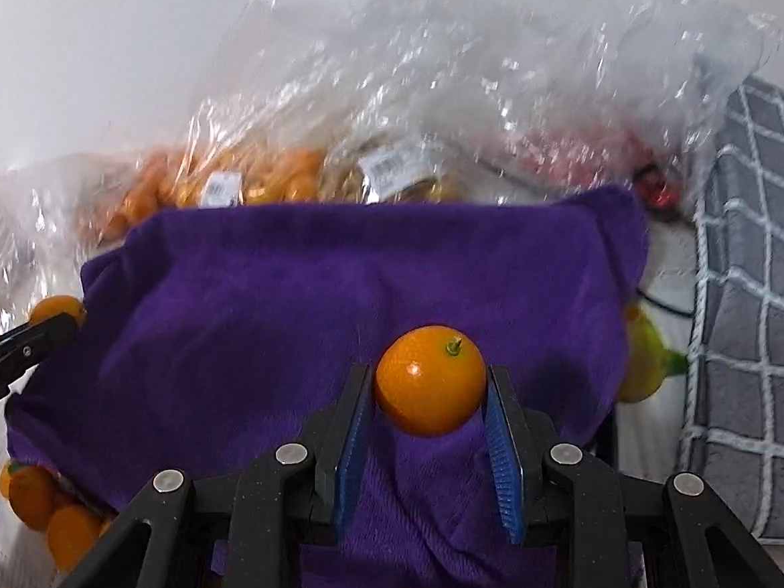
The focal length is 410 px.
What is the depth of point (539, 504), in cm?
6.8
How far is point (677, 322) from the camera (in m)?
0.197
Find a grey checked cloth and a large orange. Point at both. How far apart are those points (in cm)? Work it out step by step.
Grey checked cloth: pixel (775, 197), depth ≈ 18.0 cm
Large orange: pixel (433, 372), depth ≈ 10.5 cm
Difference in the image plane ≈ 21.9 cm
Depth difference = 18.0 - 10.5 = 7.5 cm
Distance = sqrt(difference in the image plane^2 + depth difference^2) = sqrt(21.9^2 + 7.5^2) = 23.1 cm
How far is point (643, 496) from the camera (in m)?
0.067
